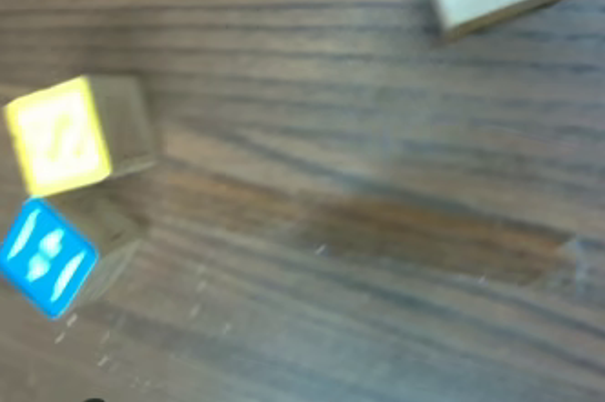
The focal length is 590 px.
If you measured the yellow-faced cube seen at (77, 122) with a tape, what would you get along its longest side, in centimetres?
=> My estimate is 4.2 cm.
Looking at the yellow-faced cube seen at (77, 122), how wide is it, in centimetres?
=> I'd say 3.0 cm.
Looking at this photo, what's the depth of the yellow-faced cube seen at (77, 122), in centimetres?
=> 17.3 cm, roughly.
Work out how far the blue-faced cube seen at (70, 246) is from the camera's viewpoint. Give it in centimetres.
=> 18.4 cm from the camera.
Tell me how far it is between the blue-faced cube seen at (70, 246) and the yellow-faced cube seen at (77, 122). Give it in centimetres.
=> Best guess: 3.9 cm.
